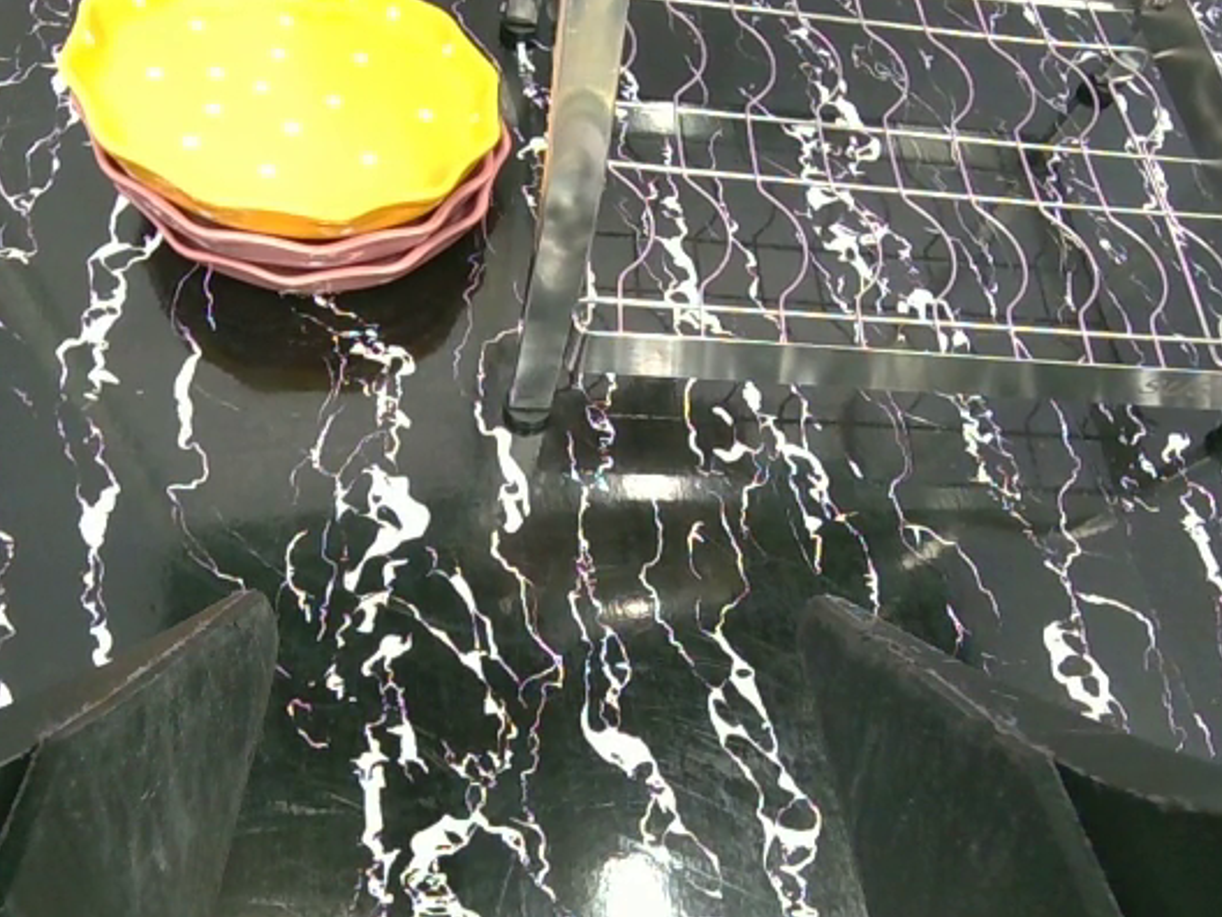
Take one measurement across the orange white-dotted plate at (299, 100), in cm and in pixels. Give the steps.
True size ≈ 19.2 cm
Edge pixels: (63, 53), (497, 137)
Size in the image = √((497 − 63)² + (137 − 53)²) = 442 px
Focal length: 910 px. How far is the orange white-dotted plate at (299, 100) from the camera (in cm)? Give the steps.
Depth = focal length × true size / size in the image = 910 × 19.2 / 442 = 39.5 cm
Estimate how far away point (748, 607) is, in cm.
40.4
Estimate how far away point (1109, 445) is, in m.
0.467
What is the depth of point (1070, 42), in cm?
59.0
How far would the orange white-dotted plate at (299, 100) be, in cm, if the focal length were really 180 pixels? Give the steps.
Depth = focal length × true size / size in the image = 180 × 19.2 / 442 = 7.8 cm
